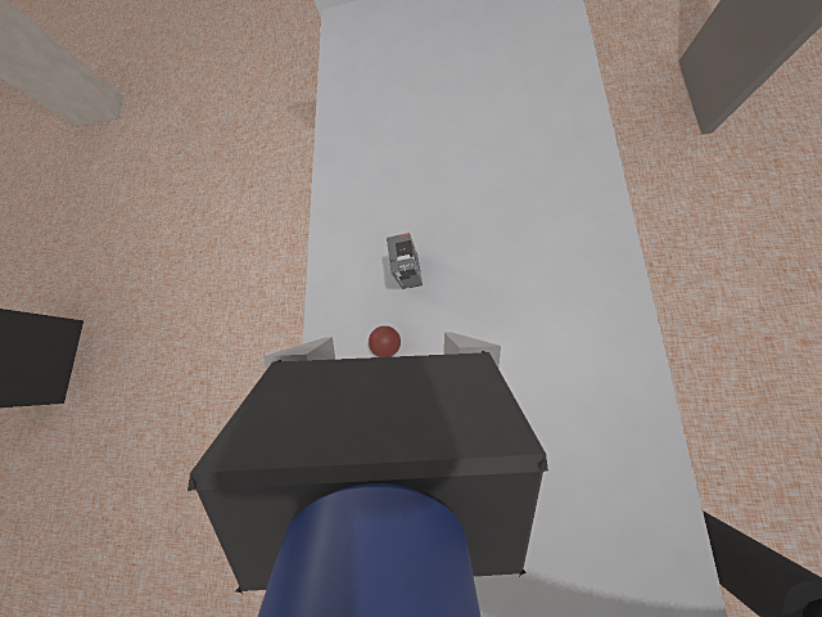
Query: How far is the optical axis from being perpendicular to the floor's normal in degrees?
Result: 73
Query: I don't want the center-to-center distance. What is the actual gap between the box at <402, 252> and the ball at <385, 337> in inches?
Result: 3.1
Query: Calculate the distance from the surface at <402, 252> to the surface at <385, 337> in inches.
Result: 5.6
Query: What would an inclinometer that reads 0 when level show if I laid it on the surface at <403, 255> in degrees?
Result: 0
